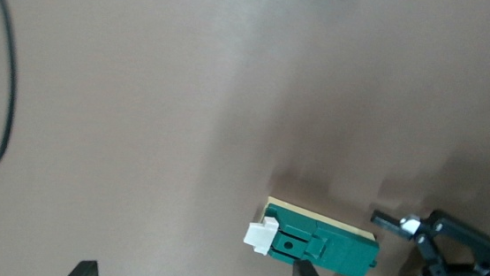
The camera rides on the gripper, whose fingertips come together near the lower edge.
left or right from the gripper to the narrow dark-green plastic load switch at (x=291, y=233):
right
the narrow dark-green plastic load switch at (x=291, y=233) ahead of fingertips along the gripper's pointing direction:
16.0 cm
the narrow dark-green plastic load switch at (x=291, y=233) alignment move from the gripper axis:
8.5 cm right, then 4.3 cm down
